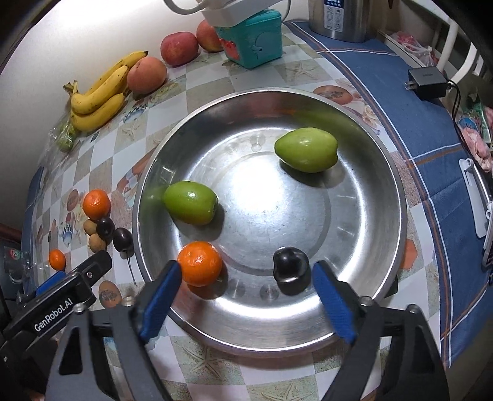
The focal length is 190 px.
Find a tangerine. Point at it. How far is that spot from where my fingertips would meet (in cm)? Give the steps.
Where the fingertips would meet: pixel (247, 264), depth ≈ 12.9 cm
Tangerine: pixel (199, 259), depth ≈ 13.7 cm
Ahead = object depth − fingertip depth = 13.7 − 12.9 = 0.8 cm
Right of the fingertips ≈ -3.6 cm
Down from the fingertips ≈ -0.1 cm
Straight-line distance = √(ahead² + right² + down²) = √(0.8² + (-3.6)² + (-0.1)²) = 3.7 cm
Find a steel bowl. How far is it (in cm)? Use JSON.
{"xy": [344, 215], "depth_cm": 14.9}
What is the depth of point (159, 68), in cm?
21.9
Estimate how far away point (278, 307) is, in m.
0.142
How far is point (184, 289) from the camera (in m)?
0.151
